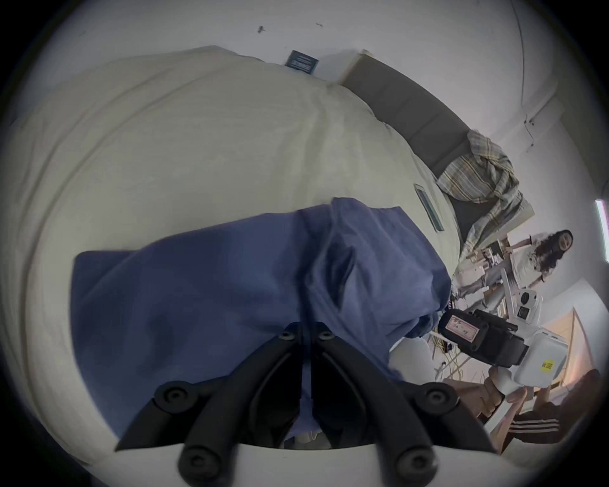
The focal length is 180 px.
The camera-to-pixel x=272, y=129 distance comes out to 24.8cm.
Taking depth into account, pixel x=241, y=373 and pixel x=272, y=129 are 30.3cm apart.
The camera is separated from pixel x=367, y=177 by 31.9cm.
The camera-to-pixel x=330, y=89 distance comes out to 58.4cm.
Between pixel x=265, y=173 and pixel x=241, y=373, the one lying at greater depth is pixel x=265, y=173.
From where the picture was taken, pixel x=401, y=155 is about 52.2cm away.
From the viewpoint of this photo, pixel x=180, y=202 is 13.8cm away.
